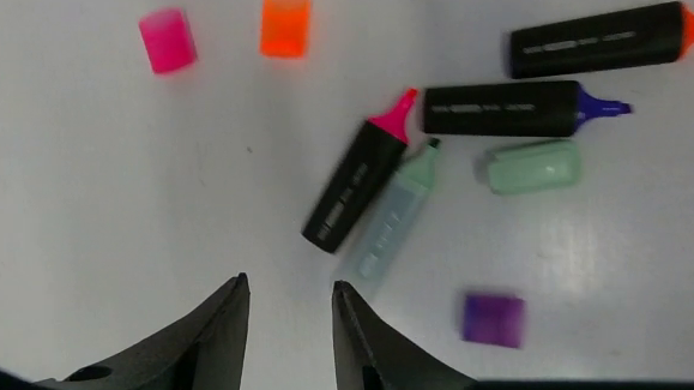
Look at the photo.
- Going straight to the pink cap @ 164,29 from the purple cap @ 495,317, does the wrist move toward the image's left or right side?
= left
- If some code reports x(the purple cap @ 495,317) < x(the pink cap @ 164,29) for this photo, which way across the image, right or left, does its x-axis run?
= left
